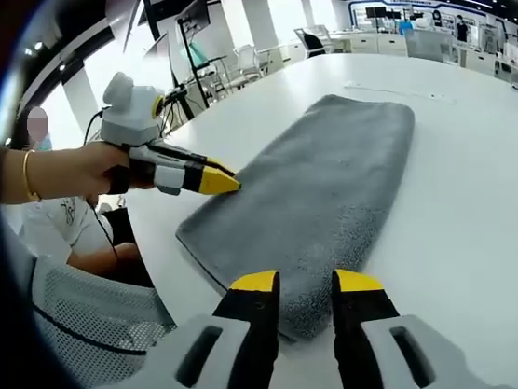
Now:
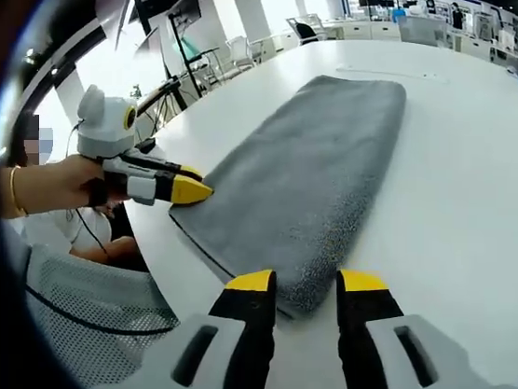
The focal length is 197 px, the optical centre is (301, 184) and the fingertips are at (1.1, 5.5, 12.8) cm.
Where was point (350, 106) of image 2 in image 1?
[360, 130]
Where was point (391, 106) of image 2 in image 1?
[400, 131]
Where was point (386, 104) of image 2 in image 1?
[395, 129]
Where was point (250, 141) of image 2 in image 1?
[257, 162]
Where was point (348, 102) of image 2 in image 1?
[358, 125]
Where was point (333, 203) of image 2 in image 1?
[341, 237]
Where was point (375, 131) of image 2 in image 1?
[385, 157]
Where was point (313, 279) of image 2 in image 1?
[319, 309]
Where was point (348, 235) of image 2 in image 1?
[354, 265]
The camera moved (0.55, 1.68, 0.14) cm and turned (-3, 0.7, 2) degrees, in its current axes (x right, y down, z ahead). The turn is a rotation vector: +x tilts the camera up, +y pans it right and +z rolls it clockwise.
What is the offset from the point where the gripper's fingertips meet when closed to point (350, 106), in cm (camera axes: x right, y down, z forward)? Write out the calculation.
Match in image 1: (360, 130)
Lens distortion: too large to triangulate
Depth by eye: about 26.3 cm
Right of the camera: about 7.1 cm
Down from the camera: about -11.2 cm
From the fingertips = (right, down, depth) - fingertips = (7.1, -11.2, 26.3) - (1.1, 5.5, 12.8) = (6.0, -16.7, 13.5) cm
Between the fingers? no
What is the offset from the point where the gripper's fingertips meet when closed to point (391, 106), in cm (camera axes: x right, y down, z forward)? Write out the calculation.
Match in image 1: (400, 131)
Lens distortion: too large to triangulate
Depth by eye: about 24.3 cm
Right of the camera: about 12.8 cm
Down from the camera: about -11.0 cm
From the fingertips = (right, down, depth) - fingertips = (12.8, -11.0, 24.3) - (1.1, 5.5, 12.8) = (11.7, -16.5, 11.5) cm
Between the fingers? no
